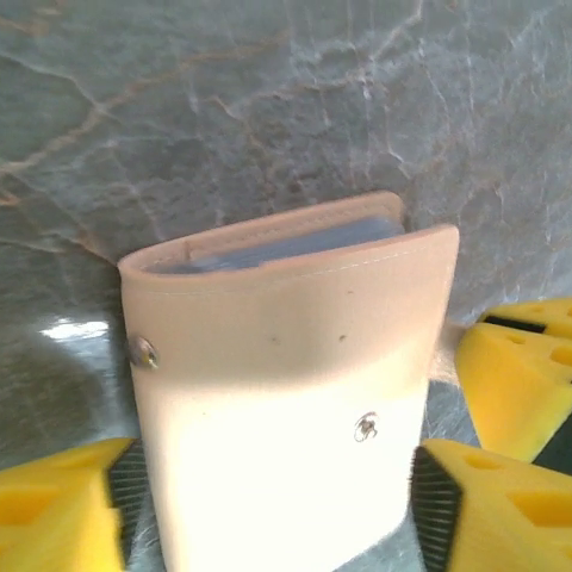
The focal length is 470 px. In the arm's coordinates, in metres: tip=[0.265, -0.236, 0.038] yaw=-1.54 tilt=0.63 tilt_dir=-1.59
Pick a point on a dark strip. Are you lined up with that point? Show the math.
Dark strip: at (520, 324)
Where the gripper would land, going straight down: (251, 432)
Gap right in the picture ≈ 0.084 m
Gap up in the picture ≈ 0.000 m
Picture right, in the arm's axes = (cos(yaw), sin(yaw)) = (cos(-1.54), sin(-1.54)) = (0.031, -1.000)
Picture up, in the arm's axes = (-sin(yaw), cos(yaw)) = (1.000, 0.031)
Move = gap right × picture right + gap up × picture up = 0.084 × (0.031, -1.000) + 0.000 × (1.000, 0.031) = (0.003, -0.084) m
New position = tip + move = (0.265, -0.236) + (0.003, -0.084) = (0.268, -0.320) m
Distance to move = √(0.003² + (-0.084)²) = 0.084 m
Lined up (within 0.02 m)? 0.084 ≥ 0.02, so no
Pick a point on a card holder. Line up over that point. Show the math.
Card holder: at (281, 364)
Where the gripper would land, going straight down: (251, 432)
Gap right in the picture ≈ 0.007 m
Gap up in the picture ≈ 0.015 m
Picture right, in the arm's axes = (cos(yaw), sin(yaw)) = (cos(-1.54), sin(-1.54)) = (0.031, -1.000)
Picture up, in the arm's axes = (-sin(yaw), cos(yaw)) = (1.000, 0.031)
Move = gap right × picture right + gap up × picture up = 0.007 × (0.031, -1.000) + 0.015 × (1.000, 0.031) = (0.015, -0.007) m
New position = tip + move = (0.265, -0.236) + (0.015, -0.007) = (0.280, -0.243) m
Distance to move = √(0.015² + (-0.007)²) = 0.017 m
Lined up already (within 0.02 m)? 0.017 < 0.02, so yes
